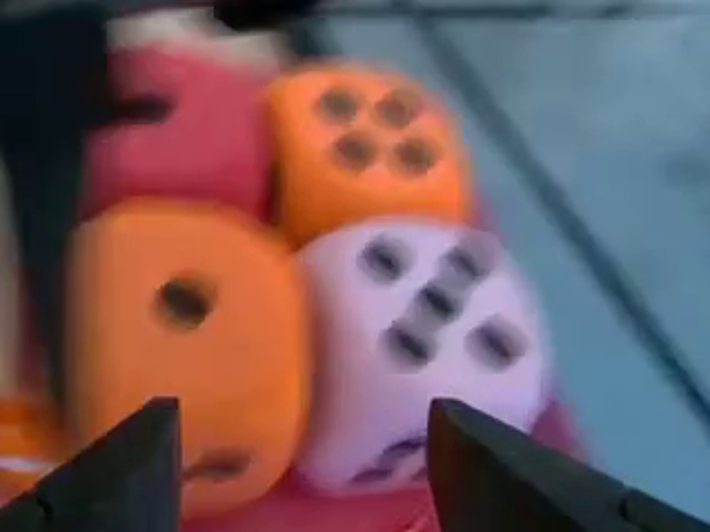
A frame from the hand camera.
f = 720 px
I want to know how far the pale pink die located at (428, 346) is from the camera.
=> 9.3 inches.
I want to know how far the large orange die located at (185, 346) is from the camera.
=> 7.8 inches.
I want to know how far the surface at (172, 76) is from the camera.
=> 10.5 inches.
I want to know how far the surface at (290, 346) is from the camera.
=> 8.4 inches.
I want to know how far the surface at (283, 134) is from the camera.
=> 10.9 inches.
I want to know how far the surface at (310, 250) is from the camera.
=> 10.0 inches.
